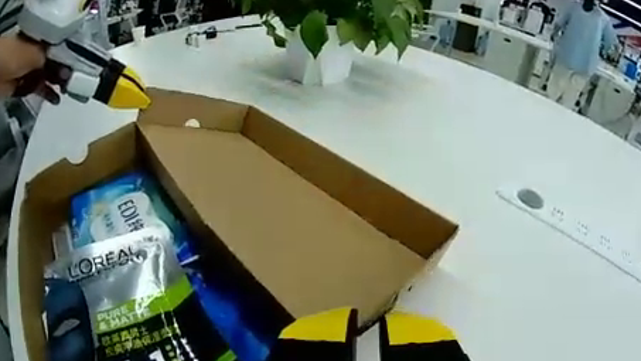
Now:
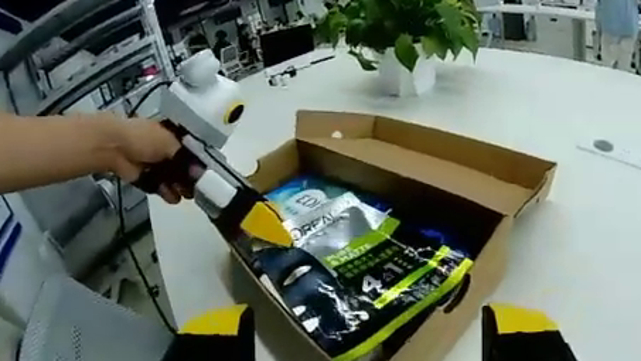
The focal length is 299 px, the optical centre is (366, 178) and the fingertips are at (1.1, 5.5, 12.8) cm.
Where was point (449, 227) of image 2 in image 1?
[248, 319]
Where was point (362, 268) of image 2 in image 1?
[127, 347]
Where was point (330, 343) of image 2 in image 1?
out of view
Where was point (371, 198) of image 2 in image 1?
[182, 234]
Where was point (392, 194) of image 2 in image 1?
[203, 236]
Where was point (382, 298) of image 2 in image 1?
out of view
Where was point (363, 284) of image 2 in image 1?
out of view
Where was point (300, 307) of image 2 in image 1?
out of view
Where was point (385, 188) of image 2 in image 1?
[196, 226]
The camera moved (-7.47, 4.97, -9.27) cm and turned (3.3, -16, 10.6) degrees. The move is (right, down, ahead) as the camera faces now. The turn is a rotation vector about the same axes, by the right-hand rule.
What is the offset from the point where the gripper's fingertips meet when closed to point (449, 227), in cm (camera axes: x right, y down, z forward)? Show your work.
In image 1: (248, 319)
Lens distortion: too large to triangulate
Estimated depth ≈ 24.6 cm
Right of the camera ≈ 7.0 cm
Down from the camera ≈ 4.1 cm
Offset = (right, down, depth) − fingertips = (7.0, 4.1, 24.6) − (1.1, 5.5, 12.8) = (5.9, -1.4, 11.8) cm
Between the fingers? no
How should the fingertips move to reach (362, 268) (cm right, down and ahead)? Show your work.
In image 1: (127, 347)
Lens distortion: too large to triangulate
Estimated depth ≈ 21.7 cm
Right of the camera ≈ -0.3 cm
Down from the camera ≈ 6.7 cm
Offset = (right, down, depth) − fingertips = (-0.3, 6.7, 21.7) − (1.1, 5.5, 12.8) = (-1.4, 1.2, 8.9) cm
Between the fingers? no
